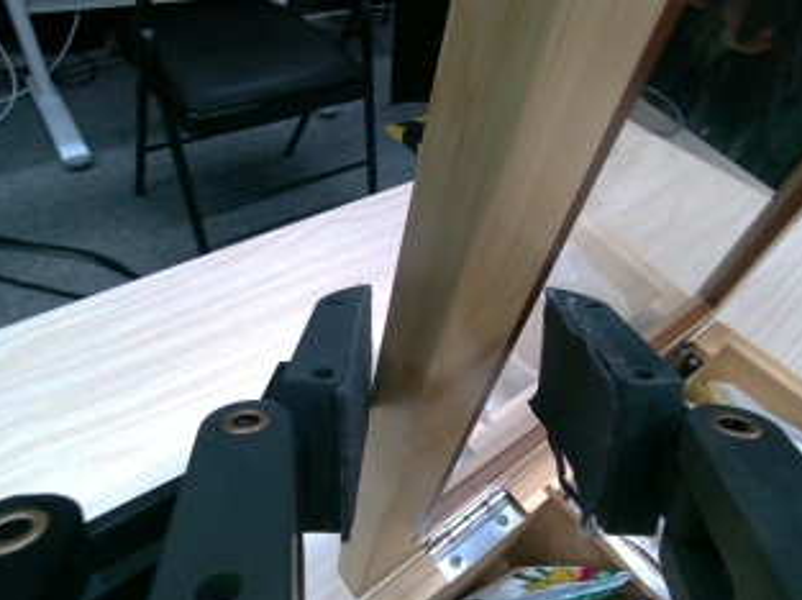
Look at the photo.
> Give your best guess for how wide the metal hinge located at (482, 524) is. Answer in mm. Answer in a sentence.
The true width of the metal hinge located at (482, 524) is 16 millimetres.
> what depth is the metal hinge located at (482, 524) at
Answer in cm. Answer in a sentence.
The distance from the camera to the metal hinge located at (482, 524) is 20 centimetres.
